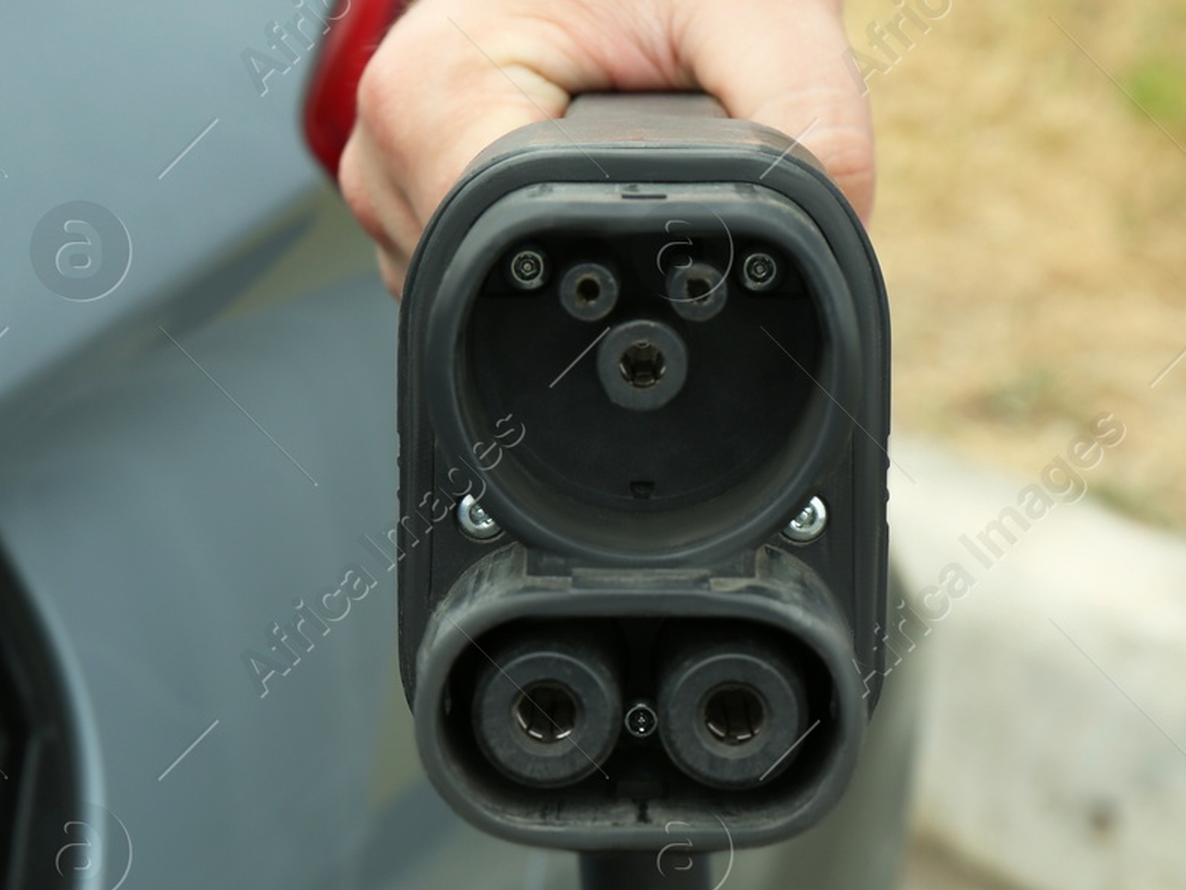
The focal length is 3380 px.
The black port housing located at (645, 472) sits 531 mm from the camera.
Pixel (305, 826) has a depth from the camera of 649 mm.
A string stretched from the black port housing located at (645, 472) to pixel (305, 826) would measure 146 mm.
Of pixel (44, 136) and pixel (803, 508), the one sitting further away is pixel (44, 136).
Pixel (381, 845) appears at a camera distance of 670 mm.
